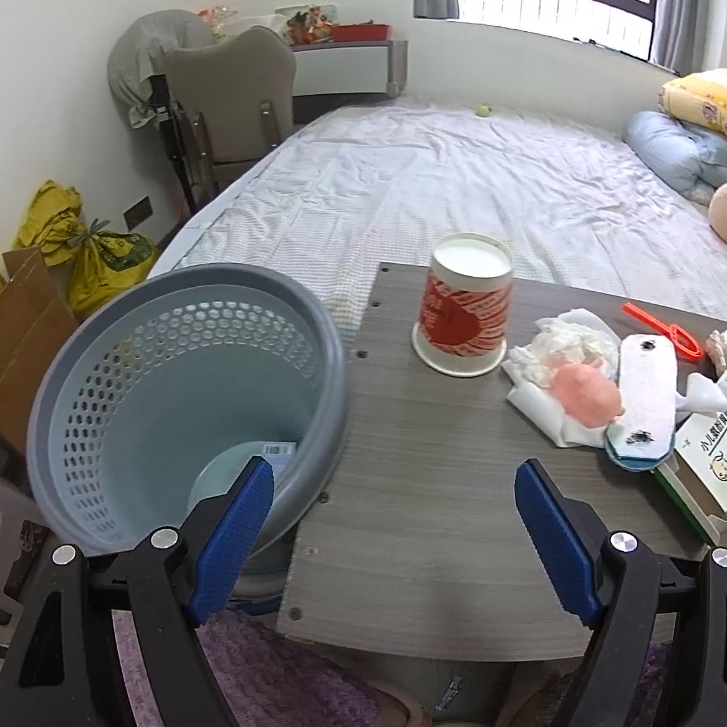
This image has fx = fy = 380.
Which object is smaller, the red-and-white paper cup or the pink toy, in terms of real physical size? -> The pink toy.
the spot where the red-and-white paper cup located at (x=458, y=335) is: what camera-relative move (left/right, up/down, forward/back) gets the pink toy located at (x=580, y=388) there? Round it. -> Left by 8 cm; up by 3 cm; forward by 2 cm.
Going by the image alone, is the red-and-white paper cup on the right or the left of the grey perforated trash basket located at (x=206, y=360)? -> Right.
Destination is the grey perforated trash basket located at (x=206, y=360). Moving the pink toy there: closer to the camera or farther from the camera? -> Farther.
